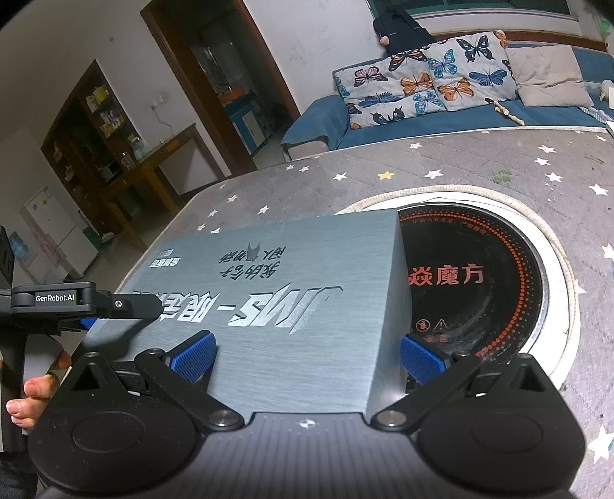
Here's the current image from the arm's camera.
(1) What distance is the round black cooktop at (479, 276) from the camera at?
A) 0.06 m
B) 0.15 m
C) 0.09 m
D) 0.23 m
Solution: D
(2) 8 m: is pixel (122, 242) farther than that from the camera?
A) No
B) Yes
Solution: A
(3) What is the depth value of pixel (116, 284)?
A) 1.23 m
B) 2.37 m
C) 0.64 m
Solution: B
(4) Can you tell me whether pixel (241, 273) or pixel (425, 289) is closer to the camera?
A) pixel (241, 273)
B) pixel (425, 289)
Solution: A
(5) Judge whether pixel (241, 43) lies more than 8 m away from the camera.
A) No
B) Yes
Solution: A
